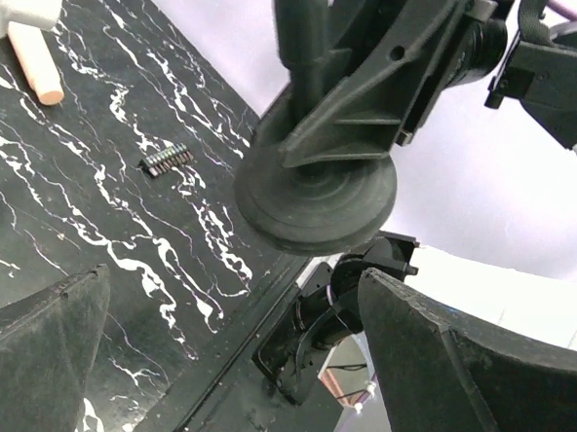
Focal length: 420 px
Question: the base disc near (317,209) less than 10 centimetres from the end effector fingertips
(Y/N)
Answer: N

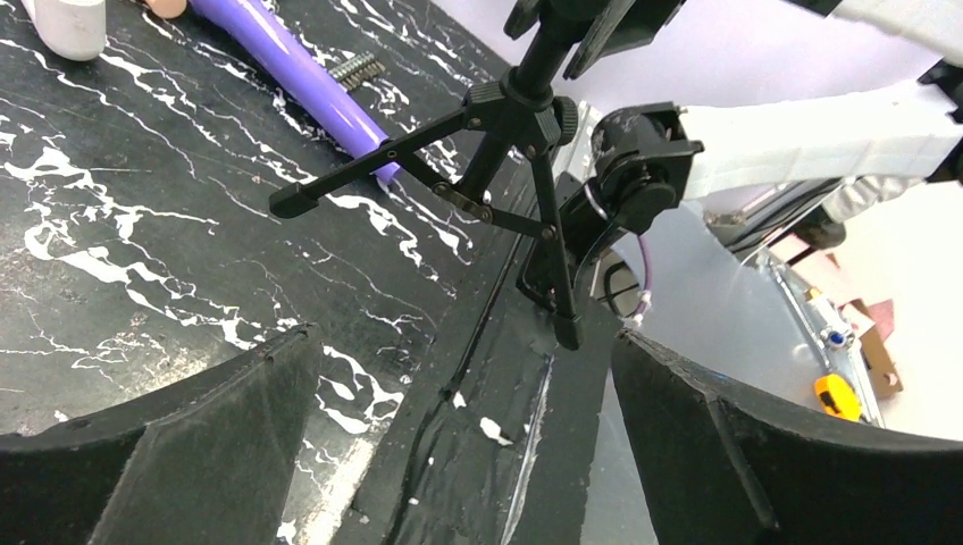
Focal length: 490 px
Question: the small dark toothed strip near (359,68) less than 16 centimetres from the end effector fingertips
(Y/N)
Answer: N

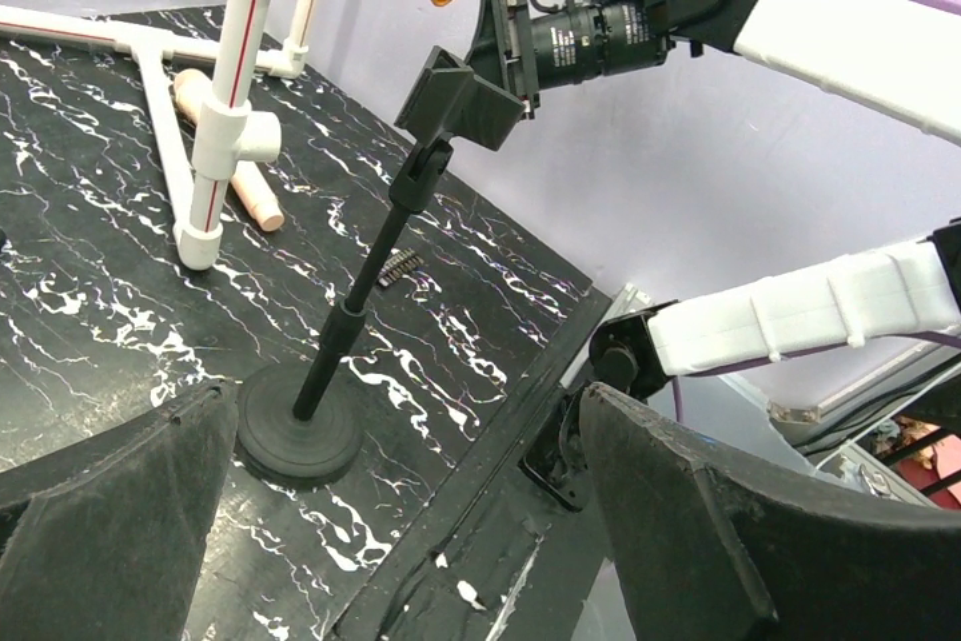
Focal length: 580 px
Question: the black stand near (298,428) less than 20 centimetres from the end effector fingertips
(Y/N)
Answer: N

